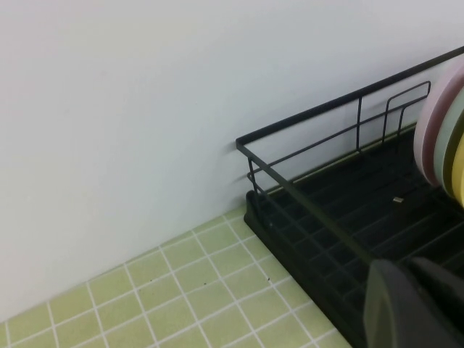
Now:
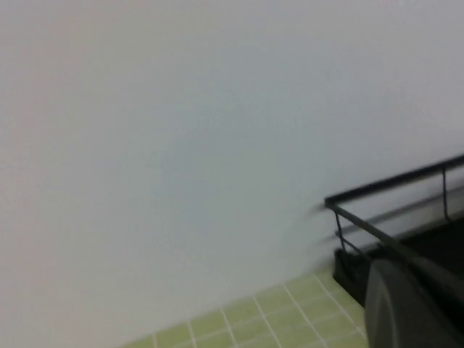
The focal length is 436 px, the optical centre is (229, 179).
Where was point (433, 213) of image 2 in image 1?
[345, 145]
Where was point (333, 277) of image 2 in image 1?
[245, 221]
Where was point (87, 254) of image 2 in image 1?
out of view
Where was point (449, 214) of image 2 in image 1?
[361, 145]
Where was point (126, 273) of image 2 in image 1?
[2, 251]
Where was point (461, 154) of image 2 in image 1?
[378, 84]
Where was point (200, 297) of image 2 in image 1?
[99, 260]
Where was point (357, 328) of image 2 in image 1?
[269, 281]
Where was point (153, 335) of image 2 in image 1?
[47, 304]
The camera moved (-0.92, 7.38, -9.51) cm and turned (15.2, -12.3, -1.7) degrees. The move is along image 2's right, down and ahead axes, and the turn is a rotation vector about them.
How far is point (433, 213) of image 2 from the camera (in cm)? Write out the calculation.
In image 1: (345, 145)
Lens distortion: small
Without the rotation = (345, 145) rotated by (-15.2, 12.3, 1.7) degrees = (456, 270)
Parallax in y = 270 − 213 = 57 px
Pixels from centre = 270 − 179 = 91 px
Depth = (focal length × move down − pixels from centre × move ahead) / parallax = (436 × 7.38 − 91 × (-9.51)) / 57 = (3217.68 − (-865.41)) / 57 = 4083.09 / 57 = 71.6 cm
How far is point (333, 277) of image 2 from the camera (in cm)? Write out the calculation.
In image 1: (245, 221)
Lens distortion: small
Without the rotation = (245, 221) rotated by (-15.2, 12.3, 1.7) degrees = (343, 350)
Parallax in y = 350 − 277 = 73 px
Pixels from centre = 350 − 179 = 171 px
Depth = (focal length × move down − pixels from centre × move ahead) / parallax = (436 × 7.38 − 171 × (-9.51)) / 73 = (3217.68 − (-1626.21)) / 73 = 4843.89 / 73 = 66.4 cm
